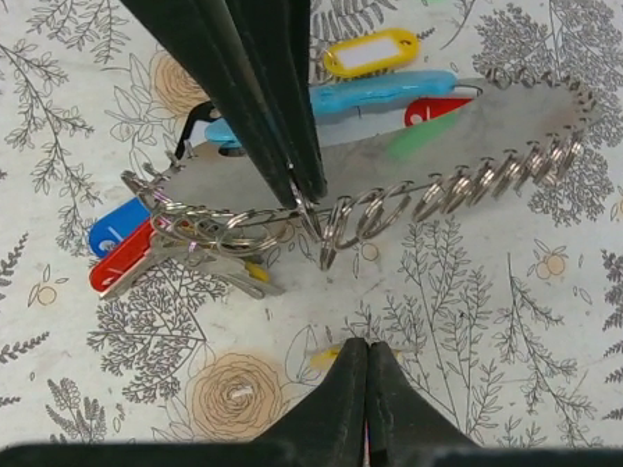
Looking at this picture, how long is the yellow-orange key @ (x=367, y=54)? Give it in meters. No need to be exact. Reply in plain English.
Measured end to end, the yellow-orange key @ (x=367, y=54) is approximately 0.05 m.
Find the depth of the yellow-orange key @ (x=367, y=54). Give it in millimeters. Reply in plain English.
The range from the camera to the yellow-orange key @ (x=367, y=54) is 260 mm.
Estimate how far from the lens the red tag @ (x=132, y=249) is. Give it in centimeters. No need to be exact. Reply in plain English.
The red tag @ (x=132, y=249) has a depth from the camera of 22 cm.
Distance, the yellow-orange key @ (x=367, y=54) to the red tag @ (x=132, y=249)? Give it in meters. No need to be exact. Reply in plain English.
From the yellow-orange key @ (x=367, y=54) to the red tag @ (x=132, y=249) it is 0.14 m.
